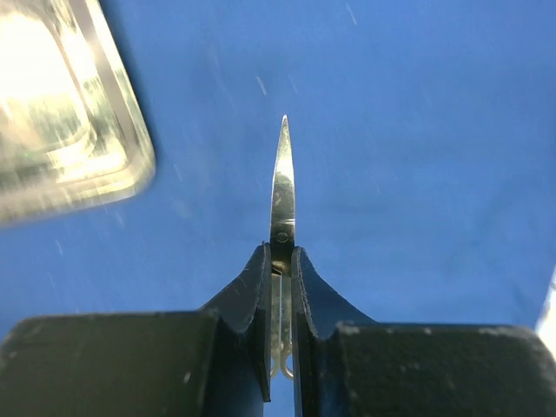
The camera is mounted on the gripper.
the point at [281, 191] range from camera:
13.8 centimetres
depth at the point at [44, 79]:
21.8 centimetres
distance camera to the point at [80, 127]:
22.8 centimetres
the point at [46, 283] depth value:
26.7 centimetres
closer one (the point at [25, 171], the point at [314, 279]):
the point at [314, 279]
the point at [281, 191]–the point at [44, 79] distance:
19.1 centimetres
lens-to-point at [448, 213] distance:
26.1 centimetres
distance between the point at [314, 279] and the point at [46, 283]:
25.9 centimetres
